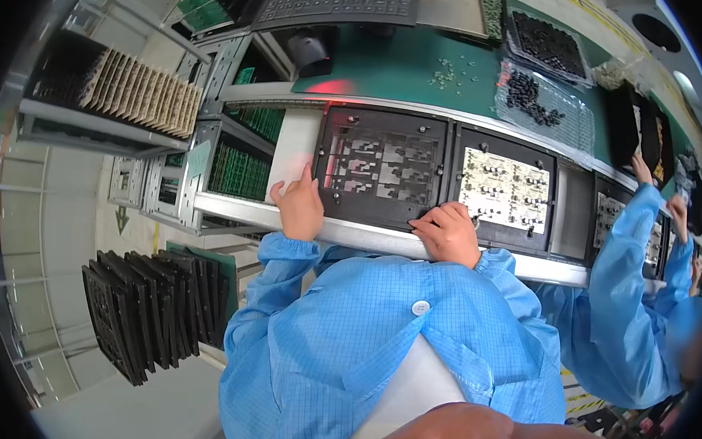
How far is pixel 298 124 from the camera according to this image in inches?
23.42

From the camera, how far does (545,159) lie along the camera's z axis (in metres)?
0.403

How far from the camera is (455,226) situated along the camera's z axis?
1.235ft

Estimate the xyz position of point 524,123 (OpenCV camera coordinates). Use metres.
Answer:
(0.371, -0.205, 0.403)

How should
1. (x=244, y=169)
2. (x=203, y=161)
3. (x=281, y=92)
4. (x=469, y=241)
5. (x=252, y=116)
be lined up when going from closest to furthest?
1. (x=469, y=241)
2. (x=281, y=92)
3. (x=203, y=161)
4. (x=252, y=116)
5. (x=244, y=169)

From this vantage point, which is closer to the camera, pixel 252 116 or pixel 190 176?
pixel 190 176

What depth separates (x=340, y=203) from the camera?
18.77 inches

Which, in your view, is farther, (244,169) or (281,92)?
(244,169)

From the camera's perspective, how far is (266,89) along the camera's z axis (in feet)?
1.680

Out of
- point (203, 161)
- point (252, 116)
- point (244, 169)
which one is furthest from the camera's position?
point (244, 169)

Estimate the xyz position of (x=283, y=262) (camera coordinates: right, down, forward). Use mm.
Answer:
(-120, 76, 423)

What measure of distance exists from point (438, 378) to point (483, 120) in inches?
18.05

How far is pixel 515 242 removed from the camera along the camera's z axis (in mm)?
414

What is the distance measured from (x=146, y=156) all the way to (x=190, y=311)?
0.566 m

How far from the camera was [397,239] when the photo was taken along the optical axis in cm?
45.0

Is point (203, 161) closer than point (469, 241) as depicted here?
No

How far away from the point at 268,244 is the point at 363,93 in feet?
1.176

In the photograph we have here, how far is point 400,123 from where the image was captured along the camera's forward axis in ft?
1.476

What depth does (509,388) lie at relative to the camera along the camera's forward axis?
159mm

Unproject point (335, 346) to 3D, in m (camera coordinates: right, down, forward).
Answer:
(-0.016, 0.130, 0.229)

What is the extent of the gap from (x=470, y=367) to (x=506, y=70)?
57.7 cm

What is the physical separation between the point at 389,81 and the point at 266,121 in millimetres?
563

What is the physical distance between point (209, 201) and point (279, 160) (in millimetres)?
214
